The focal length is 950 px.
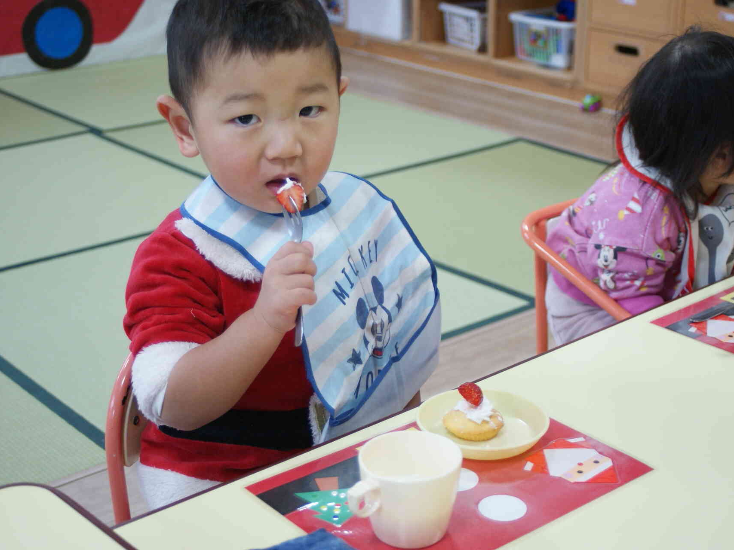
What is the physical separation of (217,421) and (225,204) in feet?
0.75

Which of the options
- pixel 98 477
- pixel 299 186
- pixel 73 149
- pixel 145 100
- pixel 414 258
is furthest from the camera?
pixel 145 100

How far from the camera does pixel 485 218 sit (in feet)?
8.79

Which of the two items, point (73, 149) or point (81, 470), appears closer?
point (81, 470)

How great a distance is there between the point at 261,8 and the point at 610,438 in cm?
49

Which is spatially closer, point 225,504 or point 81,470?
point 225,504

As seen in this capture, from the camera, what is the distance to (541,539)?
2.11 feet

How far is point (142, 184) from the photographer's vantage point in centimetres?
297

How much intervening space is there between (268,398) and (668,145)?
0.65m

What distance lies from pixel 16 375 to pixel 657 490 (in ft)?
4.94

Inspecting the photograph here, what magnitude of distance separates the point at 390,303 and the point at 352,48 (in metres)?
4.07

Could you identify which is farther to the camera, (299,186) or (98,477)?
(98,477)

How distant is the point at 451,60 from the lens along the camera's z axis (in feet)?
14.5

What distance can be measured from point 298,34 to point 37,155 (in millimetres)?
2636

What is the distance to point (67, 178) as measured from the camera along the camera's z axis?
307cm

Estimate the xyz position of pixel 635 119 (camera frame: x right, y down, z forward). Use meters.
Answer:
(0.37, -0.21, 1.31)

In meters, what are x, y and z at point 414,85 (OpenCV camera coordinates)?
(0.21, -0.84, 4.22)

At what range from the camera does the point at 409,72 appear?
4459 millimetres

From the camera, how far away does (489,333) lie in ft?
6.73

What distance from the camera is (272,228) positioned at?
97 cm

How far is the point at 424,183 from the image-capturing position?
2959 millimetres

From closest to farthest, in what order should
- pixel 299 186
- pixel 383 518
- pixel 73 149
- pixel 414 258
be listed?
pixel 383 518 < pixel 299 186 < pixel 414 258 < pixel 73 149

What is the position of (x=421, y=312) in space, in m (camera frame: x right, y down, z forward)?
(0.06, 0.04, 1.10)
